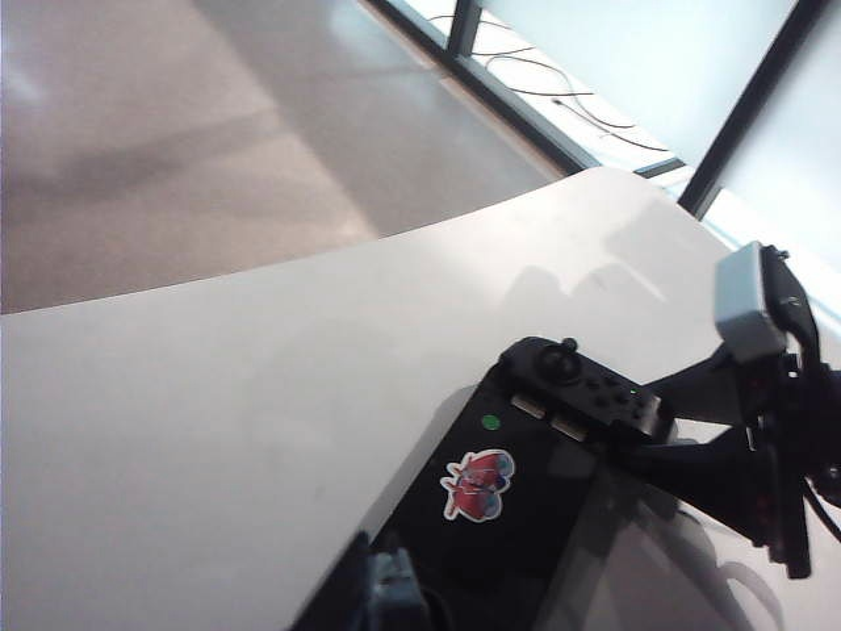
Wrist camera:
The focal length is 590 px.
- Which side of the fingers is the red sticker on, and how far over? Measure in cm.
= right 3.2
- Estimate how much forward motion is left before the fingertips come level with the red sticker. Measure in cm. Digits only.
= 16.4
